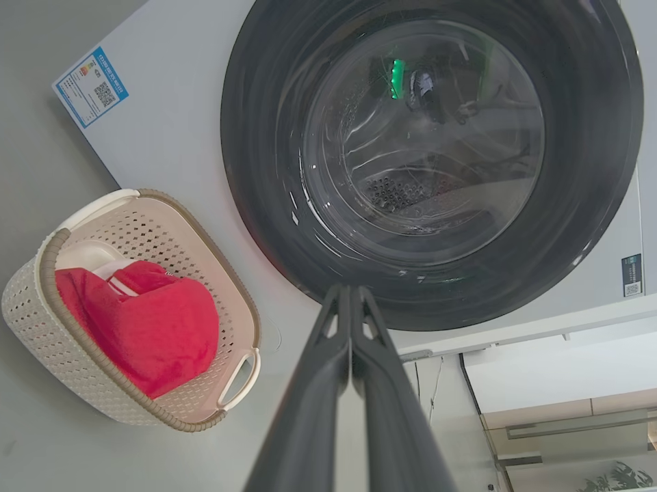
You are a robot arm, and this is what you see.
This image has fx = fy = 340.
farthest of the basket at <27, 308> and the clothes at <156, 335> ... the clothes
spatial distance the clothes at <156, 335> to the door at <601, 137> ... 21.7 inches
depth to the surface at <477, 18> ... 13.4 inches
the surface at <79, 411> z-depth ... 15.0 inches
foreground pick, the surface at <495, 274> vs the door at <601, 137> ... the door at <601, 137>
the surface at <89, 134> observed depth ... 18.3 inches
larger camera distance the surface at <591, 138> or the surface at <158, 39> ... the surface at <158, 39>
the basket at <27, 308> / the surface at <79, 411> distance ... 5.8 inches
